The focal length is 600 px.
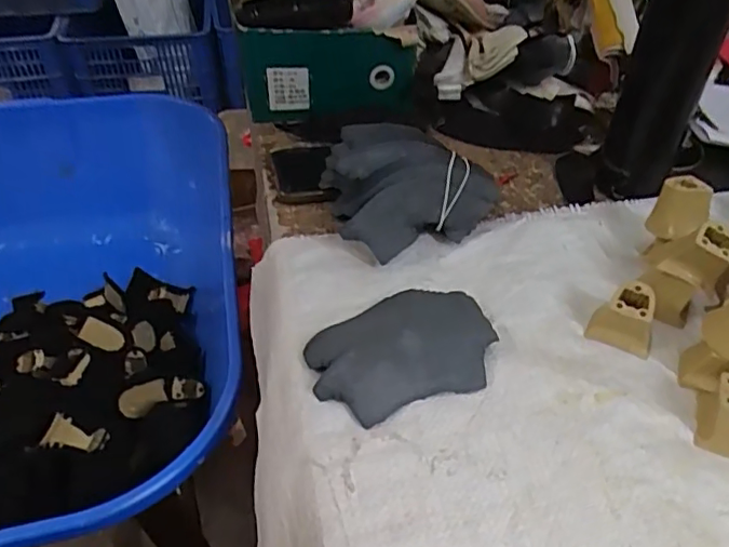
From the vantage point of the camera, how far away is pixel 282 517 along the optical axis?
347mm

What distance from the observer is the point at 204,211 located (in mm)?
853

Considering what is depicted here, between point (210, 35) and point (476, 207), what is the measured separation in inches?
53.50

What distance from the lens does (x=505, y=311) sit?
17.40 inches

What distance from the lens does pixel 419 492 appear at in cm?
33.5

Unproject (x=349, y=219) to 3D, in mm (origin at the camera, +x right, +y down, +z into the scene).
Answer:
(-11, -40, 457)

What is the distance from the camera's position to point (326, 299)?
1.441ft

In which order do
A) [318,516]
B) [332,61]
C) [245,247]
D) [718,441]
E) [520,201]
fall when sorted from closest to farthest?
[318,516] → [718,441] → [520,201] → [332,61] → [245,247]

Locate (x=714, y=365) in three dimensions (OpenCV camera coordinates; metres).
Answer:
(0.229, 0.061, 0.383)

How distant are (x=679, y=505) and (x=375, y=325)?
21.0cm

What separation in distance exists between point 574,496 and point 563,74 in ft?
1.61

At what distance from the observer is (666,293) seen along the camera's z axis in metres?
0.44

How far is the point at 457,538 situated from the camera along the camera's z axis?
317 millimetres

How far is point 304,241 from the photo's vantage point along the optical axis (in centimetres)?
49.2

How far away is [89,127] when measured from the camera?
84.8 cm

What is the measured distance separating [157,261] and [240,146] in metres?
0.47

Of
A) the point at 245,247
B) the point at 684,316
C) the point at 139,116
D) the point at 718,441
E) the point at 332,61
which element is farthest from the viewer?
the point at 245,247

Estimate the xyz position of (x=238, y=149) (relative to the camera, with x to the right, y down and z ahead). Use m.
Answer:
(-0.249, -0.245, 1.216)

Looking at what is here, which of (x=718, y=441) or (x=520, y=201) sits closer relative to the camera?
(x=718, y=441)

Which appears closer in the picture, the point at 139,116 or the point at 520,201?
the point at 520,201

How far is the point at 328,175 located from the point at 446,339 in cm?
19.7

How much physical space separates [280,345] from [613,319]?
23.3 centimetres

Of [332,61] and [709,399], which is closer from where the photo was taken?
[709,399]
